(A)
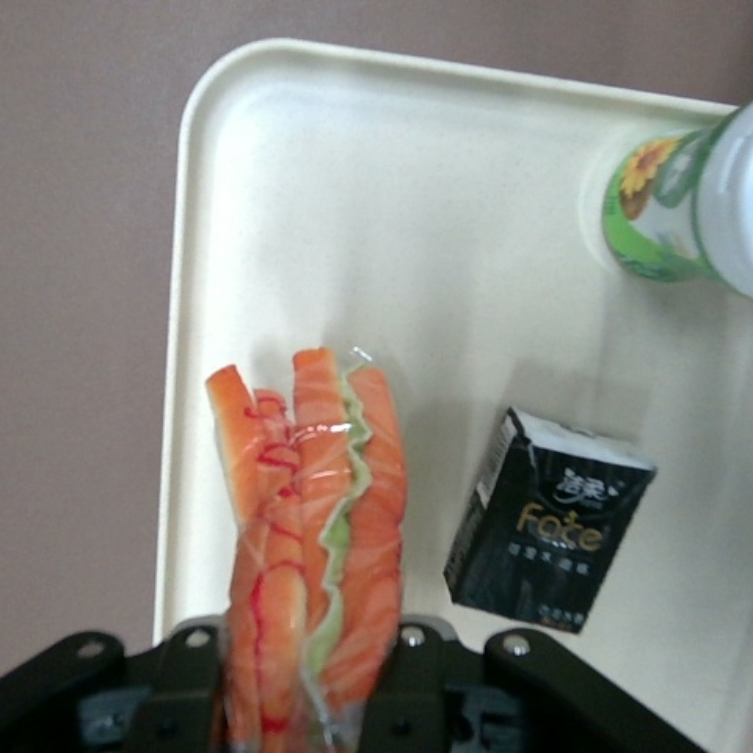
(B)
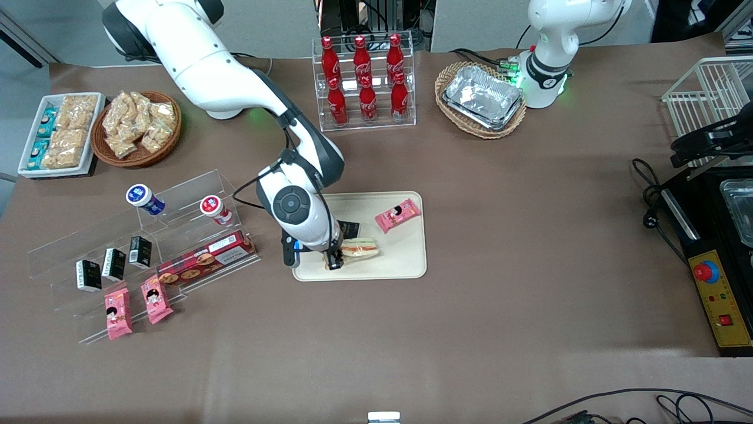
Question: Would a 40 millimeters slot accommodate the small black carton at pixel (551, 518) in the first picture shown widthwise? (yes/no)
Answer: No

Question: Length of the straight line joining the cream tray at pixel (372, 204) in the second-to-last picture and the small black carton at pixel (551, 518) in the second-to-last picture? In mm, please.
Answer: Around 127 millimeters

